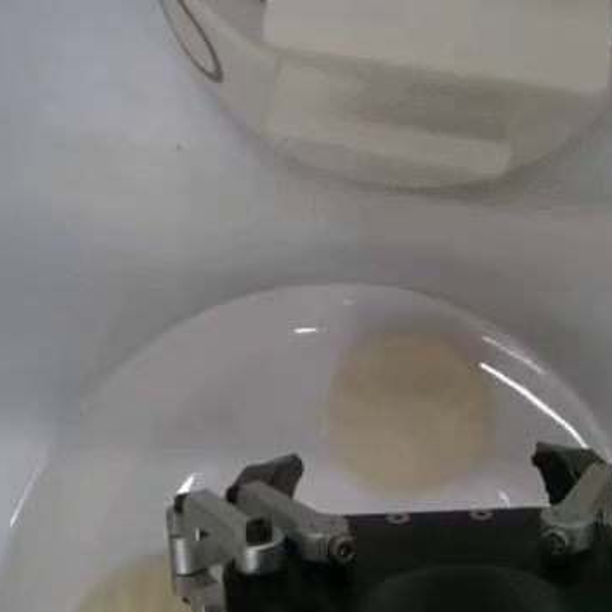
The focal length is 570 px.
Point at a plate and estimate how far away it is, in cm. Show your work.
Pixel: (212, 403)
Edge pixels: (25, 501), (542, 358)
Size in pixels = sqrt((542 - 25)^2 + (501 - 358)^2) = 536 px
Physical size ≈ 27.7 cm
Distance = focal length * physical size / size in pixels = 570 * 27.7 / 536 = 29.5 cm
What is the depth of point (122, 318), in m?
0.302
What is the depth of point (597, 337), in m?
0.338
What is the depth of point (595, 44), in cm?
13.7
